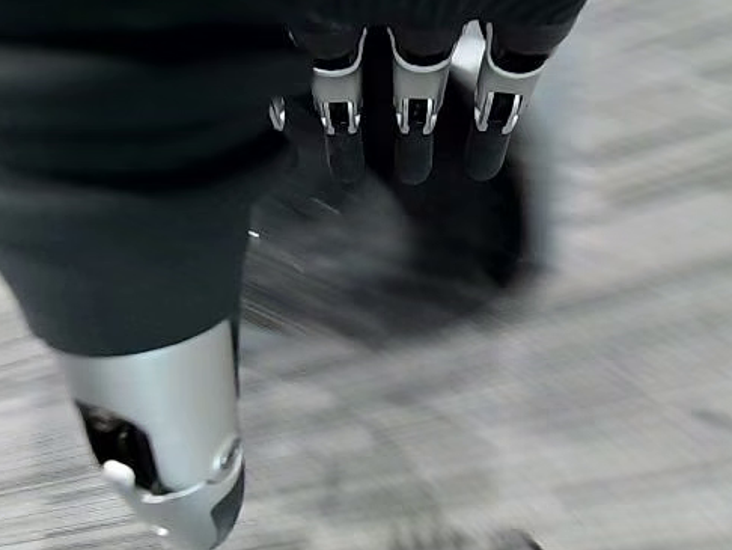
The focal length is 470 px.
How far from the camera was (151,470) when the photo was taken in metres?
0.06

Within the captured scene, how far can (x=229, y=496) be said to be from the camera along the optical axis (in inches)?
2.78

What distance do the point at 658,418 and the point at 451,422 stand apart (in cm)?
24.2

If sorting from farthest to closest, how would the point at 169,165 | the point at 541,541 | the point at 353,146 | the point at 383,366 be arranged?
1. the point at 383,366
2. the point at 541,541
3. the point at 353,146
4. the point at 169,165

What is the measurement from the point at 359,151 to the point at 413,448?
508 mm

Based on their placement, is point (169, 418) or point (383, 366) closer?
point (169, 418)

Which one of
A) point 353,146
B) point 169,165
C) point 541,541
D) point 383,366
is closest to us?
point 169,165

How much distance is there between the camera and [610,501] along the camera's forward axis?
516 mm

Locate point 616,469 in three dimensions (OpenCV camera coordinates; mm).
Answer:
(290, 224, 528)

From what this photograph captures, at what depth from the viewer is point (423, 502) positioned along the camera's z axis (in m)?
0.57

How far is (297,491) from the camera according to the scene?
0.62 metres

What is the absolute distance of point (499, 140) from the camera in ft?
0.50

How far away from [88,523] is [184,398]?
0.83 m

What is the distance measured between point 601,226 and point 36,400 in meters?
0.96

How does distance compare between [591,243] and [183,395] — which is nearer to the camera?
[183,395]

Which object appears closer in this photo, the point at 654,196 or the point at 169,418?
the point at 169,418

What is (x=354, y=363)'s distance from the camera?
2.214 ft

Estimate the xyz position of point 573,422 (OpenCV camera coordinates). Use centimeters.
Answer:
(25.2, 18.0, 56.1)

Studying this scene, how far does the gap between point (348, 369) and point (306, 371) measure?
6.6 cm

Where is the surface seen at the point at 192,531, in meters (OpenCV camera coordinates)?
(-0.026, 0.038, 0.069)

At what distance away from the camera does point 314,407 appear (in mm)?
664

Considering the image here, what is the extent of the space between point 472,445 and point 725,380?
303mm

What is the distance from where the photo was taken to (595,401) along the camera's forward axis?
1.854 ft
